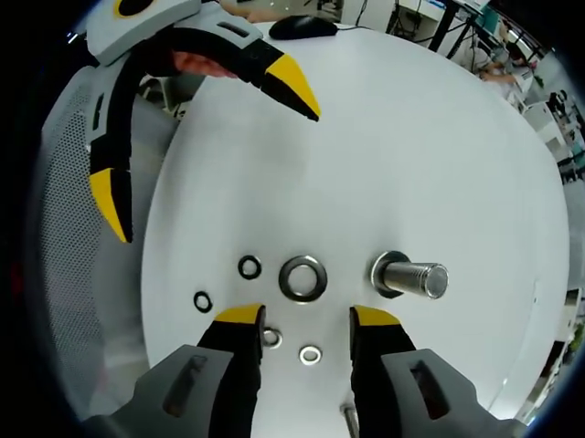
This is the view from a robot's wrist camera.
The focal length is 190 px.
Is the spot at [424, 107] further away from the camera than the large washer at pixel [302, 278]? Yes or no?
Yes
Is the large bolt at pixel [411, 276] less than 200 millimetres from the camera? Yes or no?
Yes
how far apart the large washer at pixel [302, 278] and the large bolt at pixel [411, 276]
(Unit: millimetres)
~80 millimetres
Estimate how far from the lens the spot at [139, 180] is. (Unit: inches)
~5.9 inches
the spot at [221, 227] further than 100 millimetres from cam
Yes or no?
Yes
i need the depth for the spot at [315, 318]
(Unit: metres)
~0.137 metres
